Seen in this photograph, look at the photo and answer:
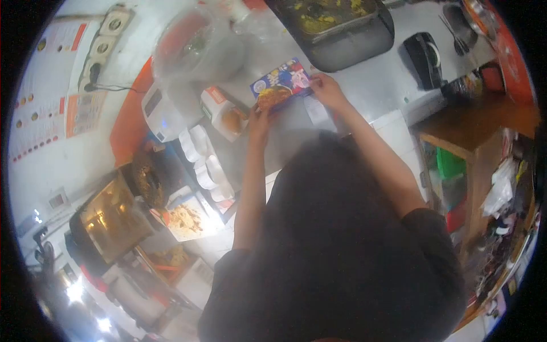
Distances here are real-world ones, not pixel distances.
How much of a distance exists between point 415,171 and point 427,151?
39.3cm

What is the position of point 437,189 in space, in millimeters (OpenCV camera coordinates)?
(1245, 180, 937)

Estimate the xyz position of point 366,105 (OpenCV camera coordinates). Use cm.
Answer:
(29.2, -20.5, 50.5)

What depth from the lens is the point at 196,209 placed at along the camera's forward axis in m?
0.827

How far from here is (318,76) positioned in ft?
1.430

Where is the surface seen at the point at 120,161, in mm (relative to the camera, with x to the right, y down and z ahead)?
(-1030, -35, 803)

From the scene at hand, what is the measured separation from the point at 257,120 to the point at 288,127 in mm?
181

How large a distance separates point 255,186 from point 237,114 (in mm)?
282

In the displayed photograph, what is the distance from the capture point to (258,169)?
458 mm

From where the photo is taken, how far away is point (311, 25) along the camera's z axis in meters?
0.431

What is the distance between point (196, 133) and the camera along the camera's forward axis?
2.160 feet

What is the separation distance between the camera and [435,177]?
0.926 metres

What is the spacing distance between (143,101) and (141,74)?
0.134 metres

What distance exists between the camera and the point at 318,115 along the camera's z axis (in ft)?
1.711

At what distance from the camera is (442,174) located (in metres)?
0.809

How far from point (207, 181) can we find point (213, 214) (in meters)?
0.279

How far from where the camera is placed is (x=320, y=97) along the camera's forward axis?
0.399 m

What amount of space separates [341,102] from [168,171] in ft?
2.833
